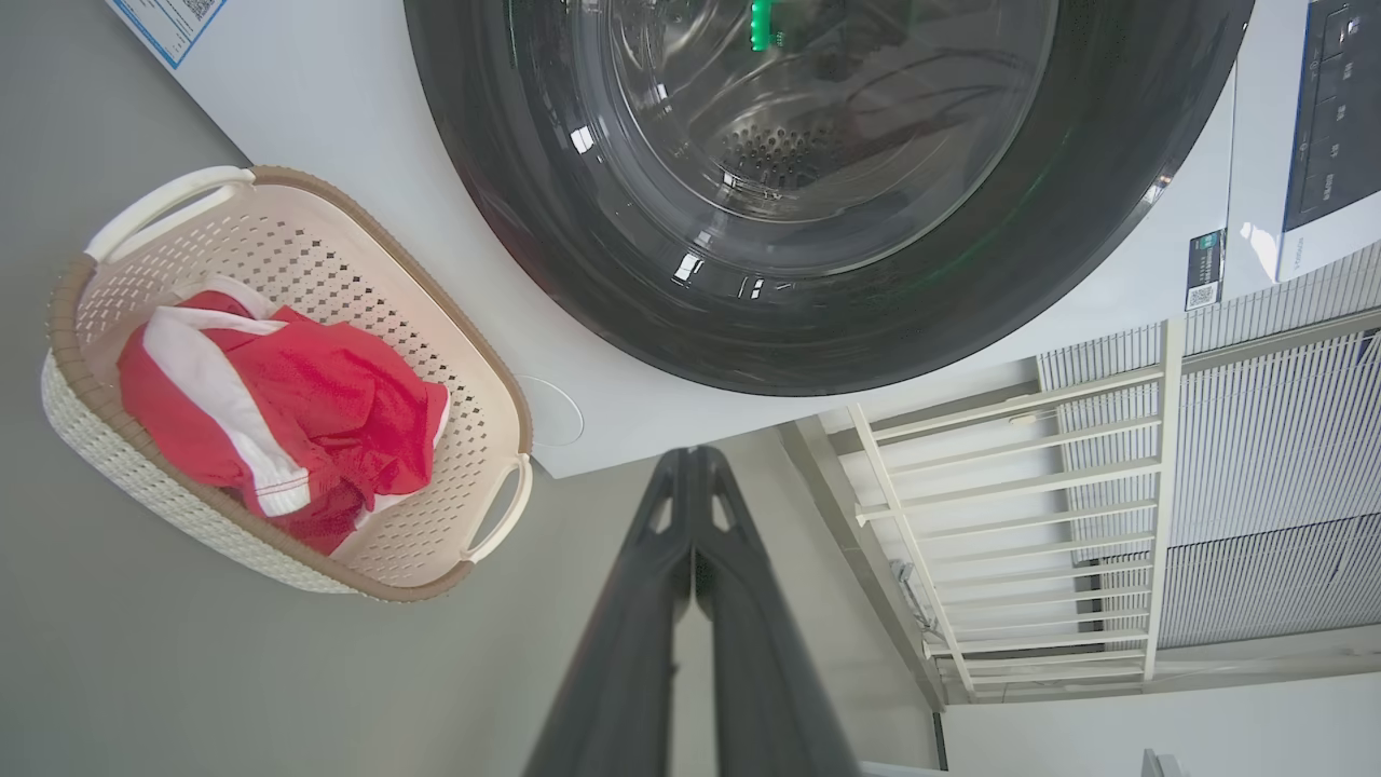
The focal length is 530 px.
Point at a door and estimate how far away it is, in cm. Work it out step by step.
Position in the image: (518, 162)
Endpoints: (472, 198), (1159, 198)
Apparent size = 1159 - 472 = 687 px
Real size ≈ 46.1 cm
Depth = focal length · real size / apparent size = 530 · 46.1 / 687 = 35.6 cm
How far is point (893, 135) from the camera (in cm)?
37.2
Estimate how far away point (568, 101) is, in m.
0.367
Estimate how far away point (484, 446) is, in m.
0.489
